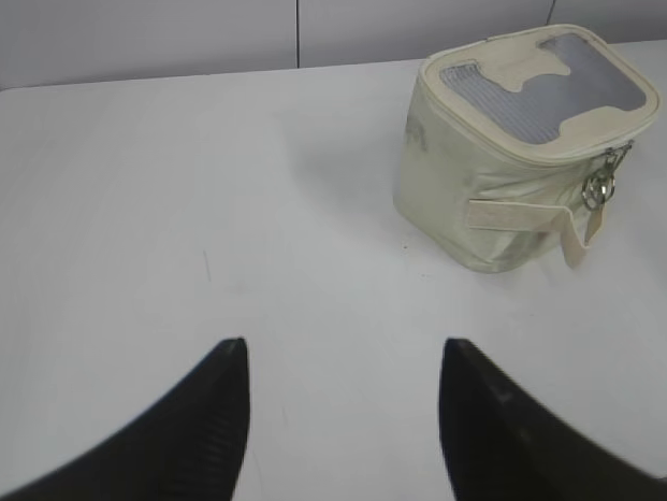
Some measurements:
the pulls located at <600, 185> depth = 45.0 cm
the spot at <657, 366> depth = 41.1 cm
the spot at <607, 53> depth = 45.9 cm
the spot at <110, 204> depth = 52.9 cm
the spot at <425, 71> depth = 43.4 cm
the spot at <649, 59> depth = 73.8 cm
